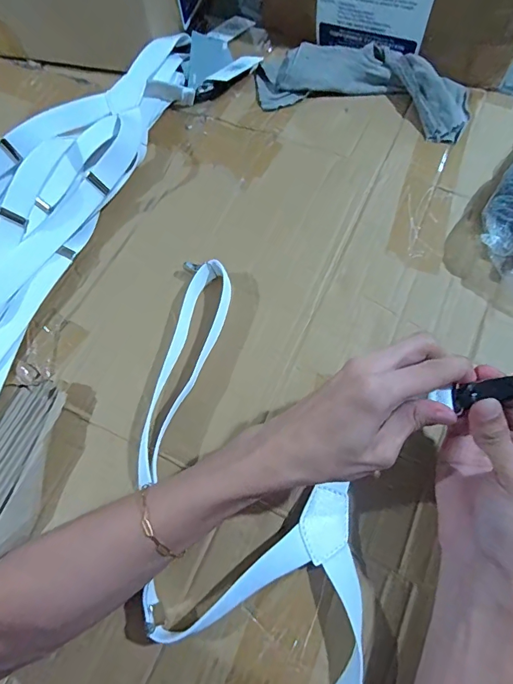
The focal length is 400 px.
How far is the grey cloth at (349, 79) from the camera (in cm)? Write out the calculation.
Opposite edges: (255, 71), (467, 111)
Real span ~ 26.5 cm
Span in the image = sqrt((467 - 255)**2 + (111 - 71)**2) = 216 px
Distance from the camera = focal length * real span / span in the image = 400 * 26.5 / 216 = 49.1 cm
